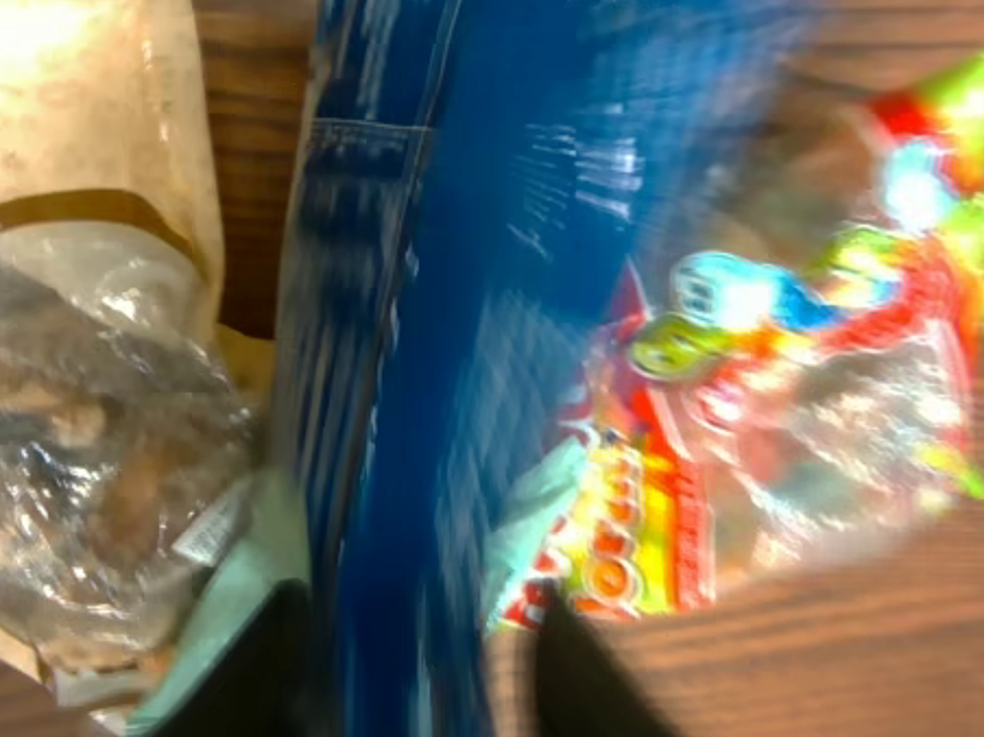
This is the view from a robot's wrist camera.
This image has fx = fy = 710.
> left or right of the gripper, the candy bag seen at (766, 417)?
right
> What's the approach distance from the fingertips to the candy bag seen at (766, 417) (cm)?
7.0
